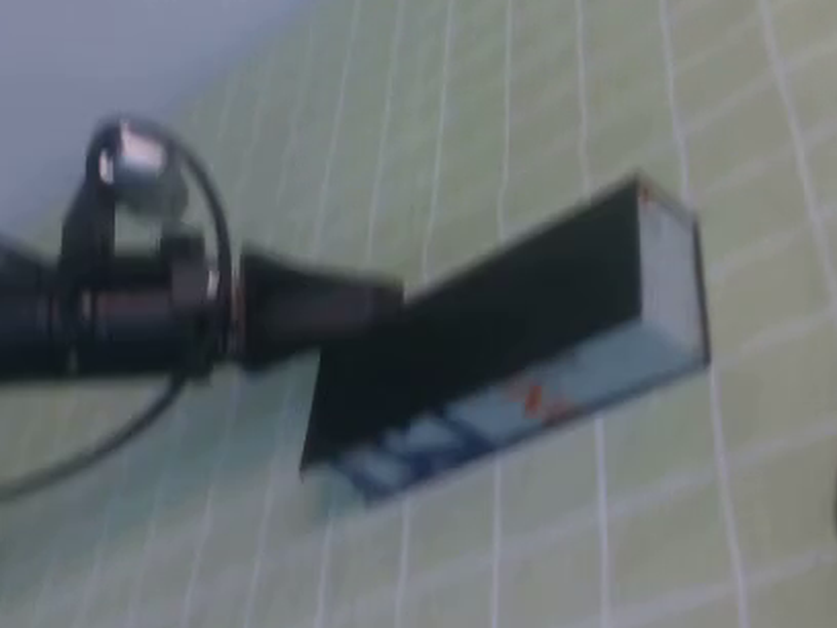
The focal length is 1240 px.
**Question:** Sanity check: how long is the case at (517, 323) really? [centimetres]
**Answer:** roughly 17.5 centimetres

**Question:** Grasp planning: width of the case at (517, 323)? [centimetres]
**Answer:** roughly 7.2 centimetres

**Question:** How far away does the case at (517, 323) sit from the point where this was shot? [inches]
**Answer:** roughly 17.6 inches

